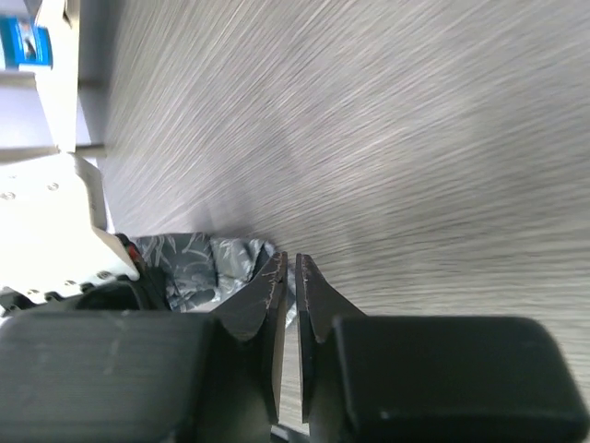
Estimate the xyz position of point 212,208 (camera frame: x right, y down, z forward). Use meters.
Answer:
(-0.081, -0.012, 0.348)

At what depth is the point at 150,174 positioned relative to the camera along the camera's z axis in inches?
18.20

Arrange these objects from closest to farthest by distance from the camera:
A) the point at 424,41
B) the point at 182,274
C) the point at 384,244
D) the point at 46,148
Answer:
the point at 424,41 < the point at 384,244 < the point at 182,274 < the point at 46,148

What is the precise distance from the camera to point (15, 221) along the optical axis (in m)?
0.159

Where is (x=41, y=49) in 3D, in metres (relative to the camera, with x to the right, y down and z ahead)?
(-0.333, -0.223, 0.465)

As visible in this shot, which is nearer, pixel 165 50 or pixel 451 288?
pixel 451 288

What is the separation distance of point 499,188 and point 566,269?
0.039m

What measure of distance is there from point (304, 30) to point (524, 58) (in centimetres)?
12.5

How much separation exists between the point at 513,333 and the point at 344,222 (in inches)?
7.30

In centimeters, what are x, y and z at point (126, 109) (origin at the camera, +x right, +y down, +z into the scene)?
(-22.9, -15.1, 48.4)

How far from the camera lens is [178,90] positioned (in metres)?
0.357

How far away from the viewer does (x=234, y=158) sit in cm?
30.0

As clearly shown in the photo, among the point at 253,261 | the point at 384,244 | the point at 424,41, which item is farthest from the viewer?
the point at 253,261

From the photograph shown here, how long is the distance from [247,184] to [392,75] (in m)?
0.152

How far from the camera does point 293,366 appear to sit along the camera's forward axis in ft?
0.963

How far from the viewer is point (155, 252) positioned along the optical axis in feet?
1.069

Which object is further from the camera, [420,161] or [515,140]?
[420,161]

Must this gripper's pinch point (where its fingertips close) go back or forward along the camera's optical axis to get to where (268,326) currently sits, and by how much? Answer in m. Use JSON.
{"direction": "back", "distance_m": 0.057}

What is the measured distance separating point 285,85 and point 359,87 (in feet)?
0.207

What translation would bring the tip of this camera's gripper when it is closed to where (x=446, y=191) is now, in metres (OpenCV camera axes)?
(0.072, -0.032, 0.016)

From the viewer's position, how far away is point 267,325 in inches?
3.58

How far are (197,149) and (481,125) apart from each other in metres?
0.266

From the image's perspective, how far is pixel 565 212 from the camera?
0.132 metres

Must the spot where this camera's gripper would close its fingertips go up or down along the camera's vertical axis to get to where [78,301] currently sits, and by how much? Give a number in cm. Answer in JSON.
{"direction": "down", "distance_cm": 2.7}

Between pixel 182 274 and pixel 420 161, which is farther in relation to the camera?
pixel 182 274

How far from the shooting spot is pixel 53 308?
197mm

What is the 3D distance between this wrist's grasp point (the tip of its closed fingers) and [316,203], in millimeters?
92
